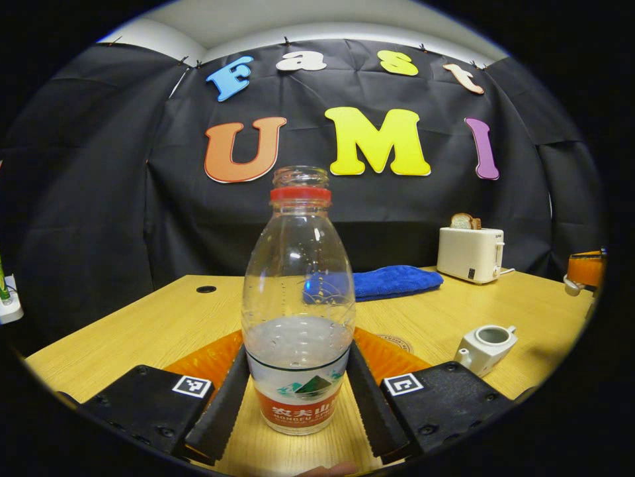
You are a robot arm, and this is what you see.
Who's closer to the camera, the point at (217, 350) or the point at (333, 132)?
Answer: The point at (217, 350).
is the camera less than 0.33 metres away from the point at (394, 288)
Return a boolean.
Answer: False
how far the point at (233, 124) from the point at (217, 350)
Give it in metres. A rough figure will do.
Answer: Approximately 0.79 metres.
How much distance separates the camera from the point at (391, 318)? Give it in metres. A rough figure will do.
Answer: Approximately 0.32 metres.
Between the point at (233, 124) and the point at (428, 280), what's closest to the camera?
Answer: The point at (428, 280).
